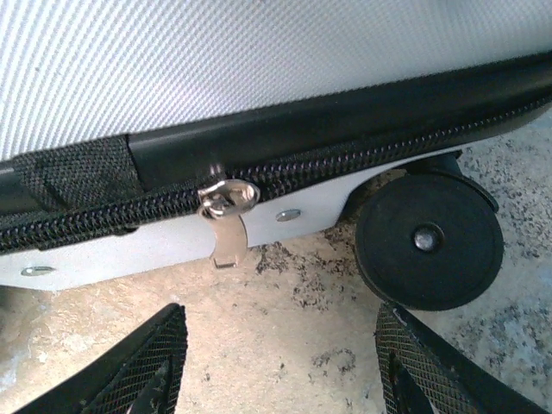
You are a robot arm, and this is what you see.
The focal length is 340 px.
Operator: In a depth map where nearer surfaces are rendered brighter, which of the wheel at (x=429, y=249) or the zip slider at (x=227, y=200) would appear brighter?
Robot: The zip slider.
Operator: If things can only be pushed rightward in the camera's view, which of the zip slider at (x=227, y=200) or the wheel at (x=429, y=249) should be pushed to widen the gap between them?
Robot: The wheel.
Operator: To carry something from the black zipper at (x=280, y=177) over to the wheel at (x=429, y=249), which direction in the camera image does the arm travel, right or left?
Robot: Right.
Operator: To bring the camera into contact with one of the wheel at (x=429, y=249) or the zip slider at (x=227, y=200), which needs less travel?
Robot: The zip slider.
